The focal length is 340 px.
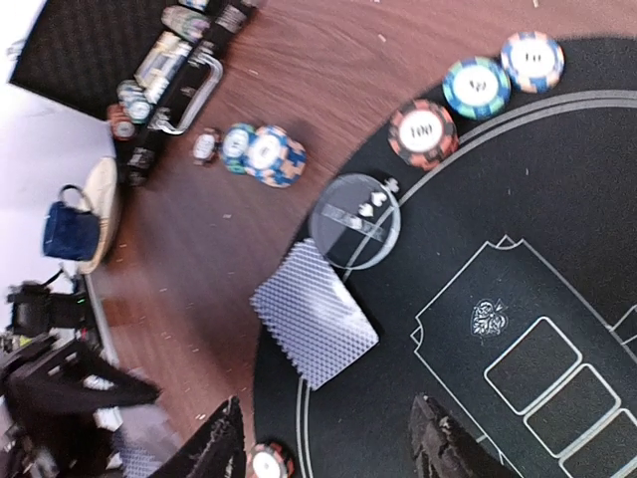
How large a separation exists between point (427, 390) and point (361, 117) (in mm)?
186

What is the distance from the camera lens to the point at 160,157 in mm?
394

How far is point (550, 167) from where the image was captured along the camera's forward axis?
0.154 m

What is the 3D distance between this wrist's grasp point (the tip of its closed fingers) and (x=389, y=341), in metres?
0.106

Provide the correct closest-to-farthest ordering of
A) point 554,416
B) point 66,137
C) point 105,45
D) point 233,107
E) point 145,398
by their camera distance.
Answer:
point 554,416, point 145,398, point 233,107, point 105,45, point 66,137

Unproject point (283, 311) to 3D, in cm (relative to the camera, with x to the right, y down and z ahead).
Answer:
(-2.9, 5.3, 23.4)

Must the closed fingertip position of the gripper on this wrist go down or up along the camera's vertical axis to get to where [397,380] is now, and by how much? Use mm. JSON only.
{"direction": "down", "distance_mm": 30}

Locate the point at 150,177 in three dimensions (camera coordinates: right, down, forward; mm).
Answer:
(-228, -77, 402)

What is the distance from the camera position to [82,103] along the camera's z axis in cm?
44.5

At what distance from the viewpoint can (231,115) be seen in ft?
1.051

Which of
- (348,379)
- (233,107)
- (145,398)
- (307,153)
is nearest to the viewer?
(145,398)

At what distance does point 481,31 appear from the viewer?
18.8 centimetres

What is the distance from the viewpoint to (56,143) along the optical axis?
471 millimetres

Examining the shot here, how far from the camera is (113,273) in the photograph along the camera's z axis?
0.428 meters

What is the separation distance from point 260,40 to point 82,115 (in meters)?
0.399

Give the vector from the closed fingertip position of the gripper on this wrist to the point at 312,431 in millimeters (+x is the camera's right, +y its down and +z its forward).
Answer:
(-10, 81, 116)

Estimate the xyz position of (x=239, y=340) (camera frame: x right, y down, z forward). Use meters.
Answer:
(-0.069, 0.084, 0.262)

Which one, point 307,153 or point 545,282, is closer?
point 545,282

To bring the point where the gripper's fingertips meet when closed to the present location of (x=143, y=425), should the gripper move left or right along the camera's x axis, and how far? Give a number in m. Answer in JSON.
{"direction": "left", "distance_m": 0.094}

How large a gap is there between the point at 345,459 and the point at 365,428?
0.096 feet

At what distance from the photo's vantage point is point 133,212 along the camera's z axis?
414mm

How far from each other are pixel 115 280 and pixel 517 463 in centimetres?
49.7

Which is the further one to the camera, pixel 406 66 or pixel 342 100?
pixel 342 100

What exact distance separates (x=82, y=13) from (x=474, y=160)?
576 mm

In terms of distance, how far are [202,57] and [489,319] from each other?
1.259ft

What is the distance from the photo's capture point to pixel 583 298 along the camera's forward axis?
0.442 feet

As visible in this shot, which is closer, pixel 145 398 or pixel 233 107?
pixel 145 398
